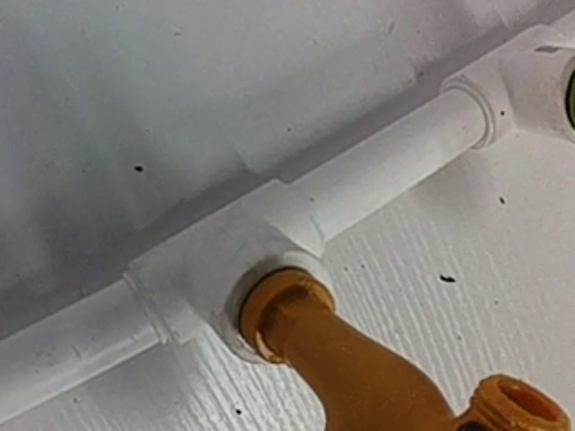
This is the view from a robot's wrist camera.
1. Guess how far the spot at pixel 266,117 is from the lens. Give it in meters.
about 0.240 meters
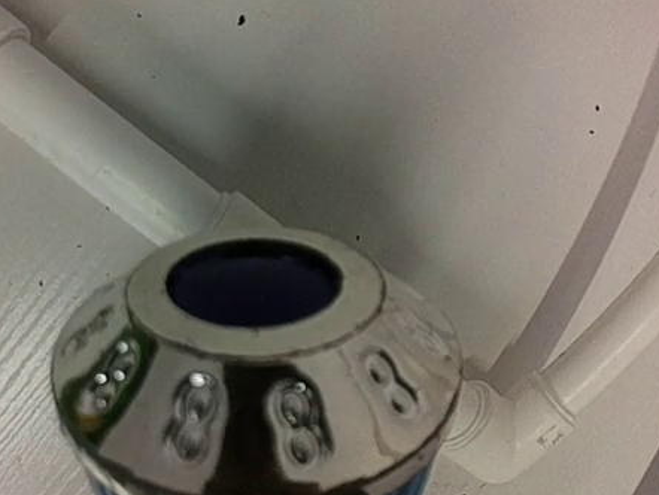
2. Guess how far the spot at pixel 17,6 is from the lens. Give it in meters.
about 0.146 meters
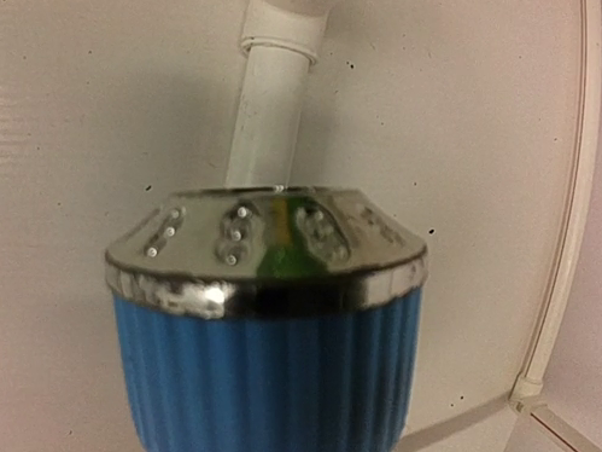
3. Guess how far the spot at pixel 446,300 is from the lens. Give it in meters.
about 0.299 meters
